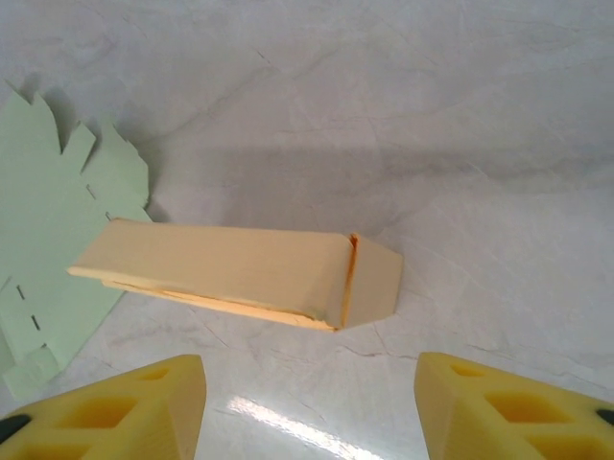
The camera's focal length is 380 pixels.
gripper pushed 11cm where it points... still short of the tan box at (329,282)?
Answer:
No
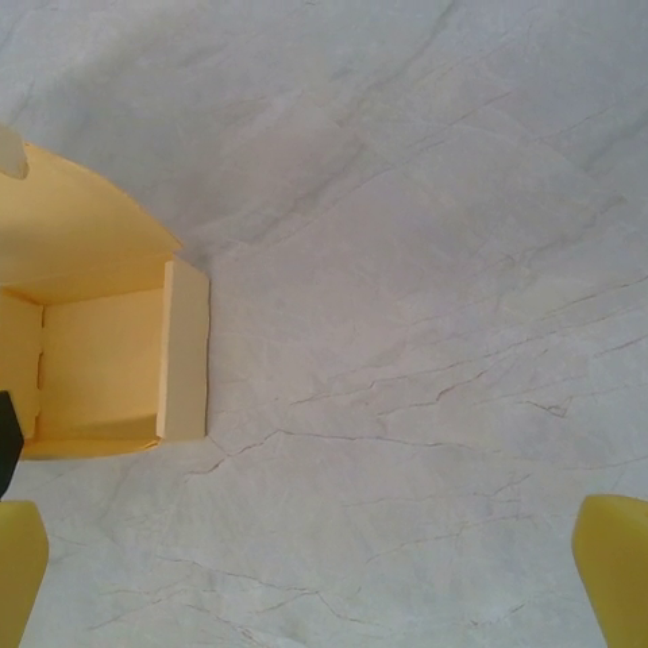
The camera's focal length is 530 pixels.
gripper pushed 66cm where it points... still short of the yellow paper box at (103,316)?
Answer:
No
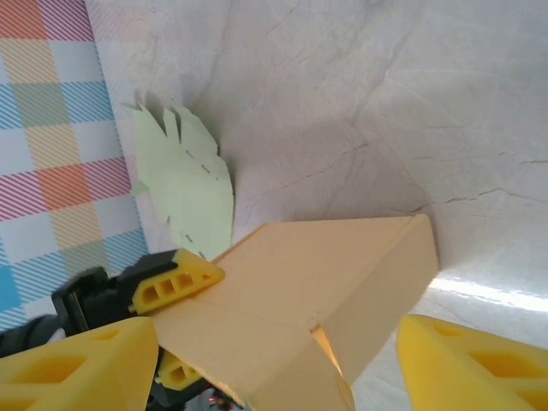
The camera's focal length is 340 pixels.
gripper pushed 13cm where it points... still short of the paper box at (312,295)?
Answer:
No
